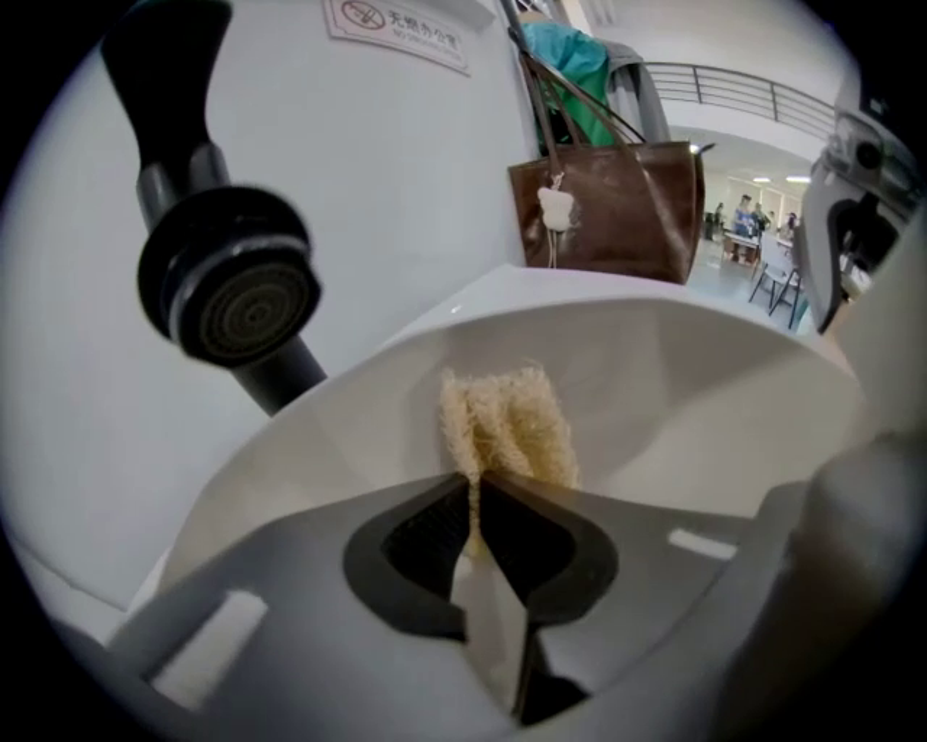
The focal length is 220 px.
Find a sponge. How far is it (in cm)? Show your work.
Location: (507, 425)
Edges: (451, 456), (567, 421)
Apparent size = √((567 - 451)² + (456 - 421)²) = 121 px
Physical size ≈ 6.3 cm
Distance from the camera = focal length · physical size / apparent size = 220 · 6.3 / 121 = 11.5 cm
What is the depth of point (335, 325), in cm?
19.6
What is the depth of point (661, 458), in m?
0.087
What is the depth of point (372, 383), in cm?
9.8
